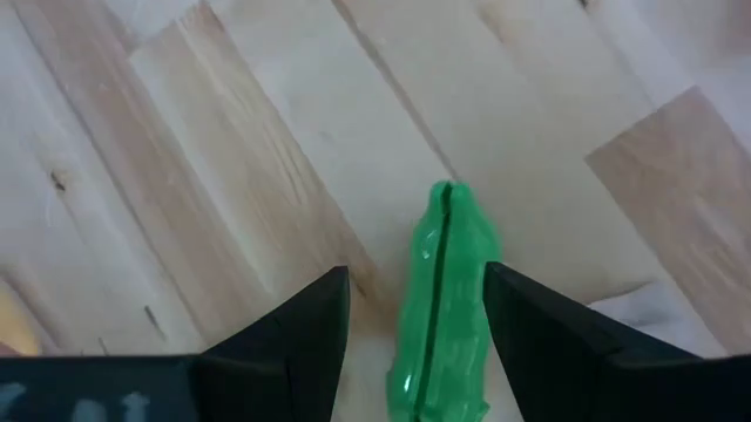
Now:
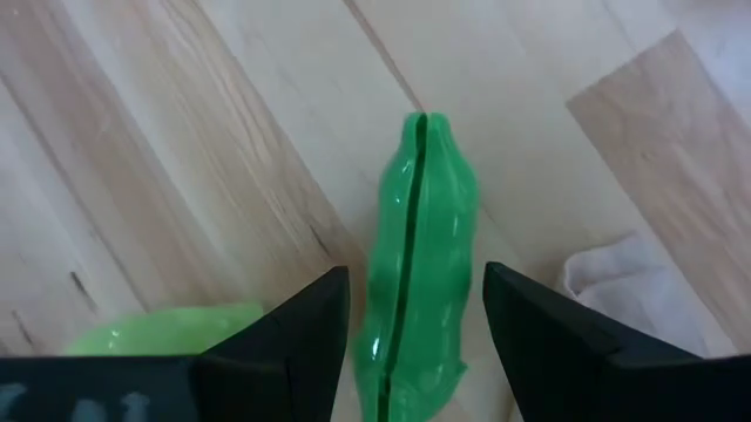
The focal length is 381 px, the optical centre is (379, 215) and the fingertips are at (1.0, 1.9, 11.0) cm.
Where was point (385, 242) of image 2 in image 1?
[414, 294]
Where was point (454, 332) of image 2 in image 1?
[478, 375]
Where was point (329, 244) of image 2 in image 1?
[365, 287]
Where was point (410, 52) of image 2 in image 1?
[438, 114]
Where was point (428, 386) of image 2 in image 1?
[455, 420]
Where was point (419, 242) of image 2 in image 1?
[445, 290]
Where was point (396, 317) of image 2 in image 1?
[424, 356]
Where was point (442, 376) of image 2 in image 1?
[467, 413]
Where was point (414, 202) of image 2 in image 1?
[441, 257]
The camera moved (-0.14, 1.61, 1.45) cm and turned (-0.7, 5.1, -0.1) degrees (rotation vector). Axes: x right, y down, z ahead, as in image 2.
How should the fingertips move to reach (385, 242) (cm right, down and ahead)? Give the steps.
Match in image 1: (414, 294)
Lens distortion: small
With the camera's turn undone = (414, 294) rotated by (0.7, -5.1, 0.1) degrees = (380, 289)
Parallax in y = 289 - 242 = 47 px
Pixels from centre = 289 - 215 = 74 px
Depth = (focal length × move down - pixels from centre × move ahead) / parallax = (381 × 1.61 - 74 × 1.45) / 47 = (613.41 - 107.3) / 47 = 506.11 / 47 = 10.8 cm
Right of the camera = (x - centre x) × depth / focal length = (385 - 379) × 10.8 / 381 = 0.2 cm
Down from the camera = (y - centre y) × depth / focal length = (242 - 215) × 10.8 / 381 = 0.8 cm
Offset = (right, down, depth) - fingertips = (0.2, 0.8, 10.8) - (1.0, 1.9, 11.0) = (-0.8, -1.1, -0.2) cm
Between the fingers? maybe
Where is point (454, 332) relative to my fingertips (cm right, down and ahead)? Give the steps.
Match in image 1: (478, 375)
Lens distortion: small
With the camera's turn undone = (478, 375) rotated by (0.7, -5.1, 0.1) degrees = (442, 367)
Parallax in y = 367 - 332 = 35 px
Pixels from centre = 367 - 215 = 152 px
Depth = (focal length × move down - pixels from centre × move ahead) / parallax = (381 × 1.61 - 152 × 1.45) / 35 = (613.41 - 220.4) / 35 = 393.01 / 35 = 11.2 cm
Right of the camera = (x - centre x) × depth / focal length = (454 - 379) × 11.2 / 381 = 2.2 cm
Down from the camera = (y - centre y) × depth / focal length = (332 - 215) × 11.2 / 381 = 3.4 cm
Offset = (right, down, depth) - fingertips = (2.2, 3.4, 11.2) - (1.0, 1.9, 11.0) = (1.2, 1.5, 0.2) cm
Between the fingers? maybe
